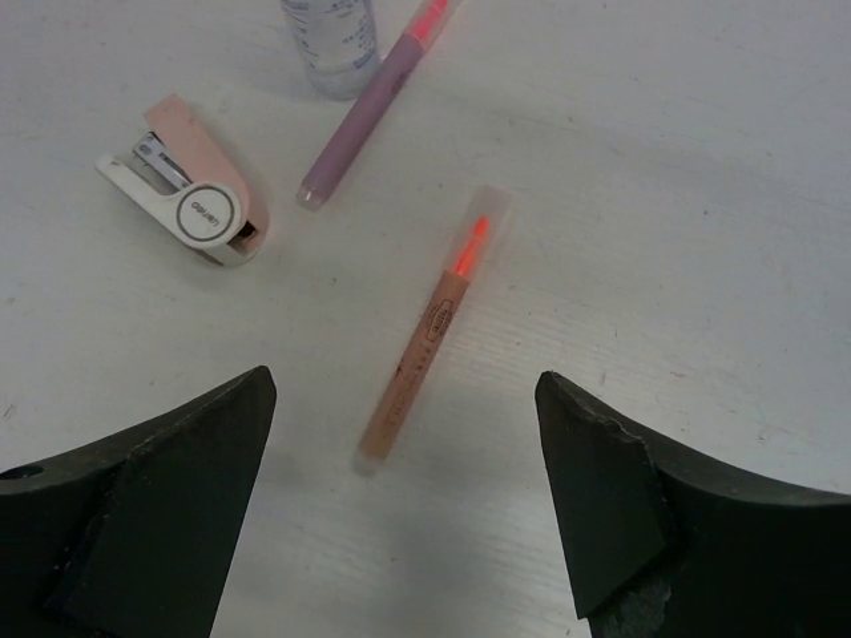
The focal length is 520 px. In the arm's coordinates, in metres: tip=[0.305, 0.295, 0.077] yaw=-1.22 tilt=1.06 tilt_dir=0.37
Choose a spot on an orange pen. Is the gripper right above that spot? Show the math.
Orange pen: pixel (488, 205)
Where the gripper would land: (413, 392)
Error right in the picture: about 0.030 m
Error up in the picture: about 0.076 m
Picture right, in the arm's axes = (cos(yaw), sin(yaw)) = (cos(-1.22), sin(-1.22)) = (0.344, -0.939)
Picture up, in the arm's axes = (-sin(yaw), cos(yaw)) = (0.939, 0.344)
Move = error right * picture right + error up * picture up = 0.030 * (0.344, -0.939) + 0.076 * (0.939, 0.344) = (0.082, -0.002) m
New position = tip + move = (0.305, 0.295) + (0.082, -0.002) = (0.387, 0.293) m
Distance to move = sqrt(0.082^2 + (-0.002)^2) = 0.082 m
Lined up (within 0.02 m)? 0.082 >= 0.02, so no
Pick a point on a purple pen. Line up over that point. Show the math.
Purple pen: pixel (341, 138)
Where the gripper would land: (413, 392)
Error right in the picture: about -0.029 m
Error up in the picture: about 0.101 m
Picture right, in the arm's axes = (cos(yaw), sin(yaw)) = (cos(-1.22), sin(-1.22)) = (0.344, -0.939)
Picture up, in the arm's axes = (-sin(yaw), cos(yaw)) = (0.939, 0.344)
Move = error right * picture right + error up * picture up = -0.029 * (0.344, -0.939) + 0.101 * (0.939, 0.344) = (0.085, 0.062) m
New position = tip + move = (0.305, 0.295) + (0.085, 0.062) = (0.390, 0.357) m
Distance to move = sqrt(0.085^2 + 0.062^2) = 0.105 m
Lined up already (within 0.02 m)? 0.105 >= 0.02, so no
